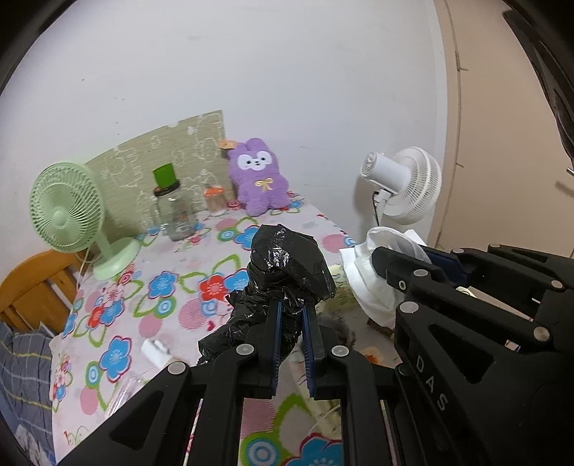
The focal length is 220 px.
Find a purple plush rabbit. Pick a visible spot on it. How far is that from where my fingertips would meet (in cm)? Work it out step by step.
Where the fingertips would meet: pixel (288, 308), depth ~ 13.1 cm
Purple plush rabbit: pixel (254, 167), depth ~ 52.6 cm
Ahead = object depth - fingertip depth = 52.6 - 13.1 = 39.5 cm
Right of the fingertips ~ -8.8 cm
Down from the fingertips ~ -24.4 cm
Total distance = sqrt(ahead**2 + right**2 + down**2) = sqrt(39.5**2 + (-8.8)**2 + (-24.4)**2) = 47.3 cm
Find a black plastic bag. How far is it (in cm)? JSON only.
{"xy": [287, 269], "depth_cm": 11.5}
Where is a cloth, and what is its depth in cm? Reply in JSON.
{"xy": [168, 296], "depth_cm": 35.8}
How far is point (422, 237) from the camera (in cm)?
117.1
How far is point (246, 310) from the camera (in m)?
0.119
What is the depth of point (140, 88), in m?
0.360
